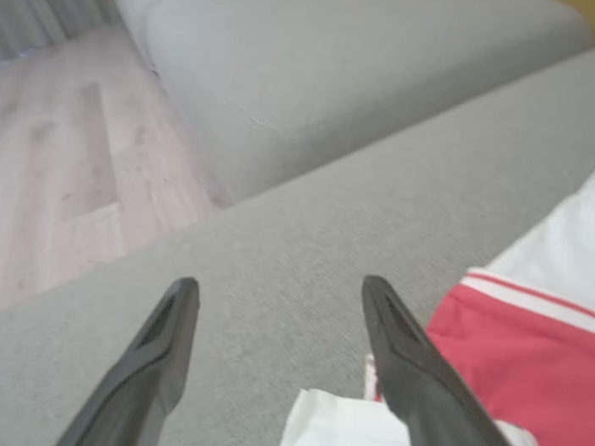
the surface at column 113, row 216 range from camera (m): 1.052
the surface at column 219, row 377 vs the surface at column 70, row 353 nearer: surface at column 219, row 377
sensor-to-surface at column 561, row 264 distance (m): 0.221
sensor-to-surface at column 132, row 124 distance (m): 1.484
